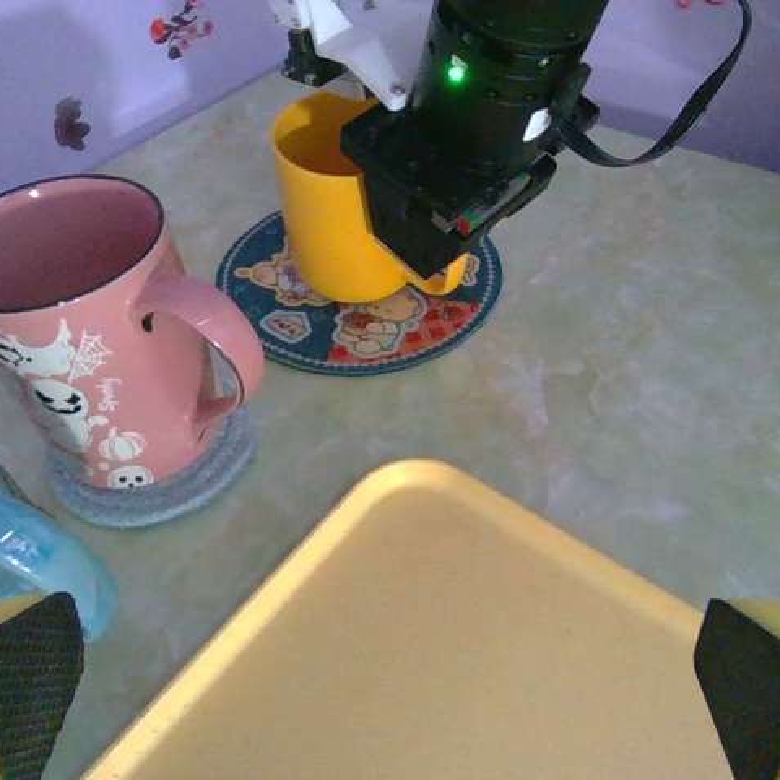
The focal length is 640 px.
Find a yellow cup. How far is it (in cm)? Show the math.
Pixel: (322, 220)
Opposite edges: (289, 106), (397, 289)
Apparent size = √((397 - 289)² + (289 - 106)²) = 212 px
Physical size ≈ 11.8 cm
Distance from the camera = focal length · physical size / apparent size = 640 · 11.8 / 212 = 35.6 cm
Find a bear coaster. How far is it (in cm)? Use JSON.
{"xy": [403, 325], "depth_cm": 37.6}
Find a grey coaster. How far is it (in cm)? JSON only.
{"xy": [192, 475], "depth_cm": 30.8}
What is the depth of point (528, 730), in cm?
23.1
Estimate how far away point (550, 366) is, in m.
0.353
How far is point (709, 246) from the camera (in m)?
0.417
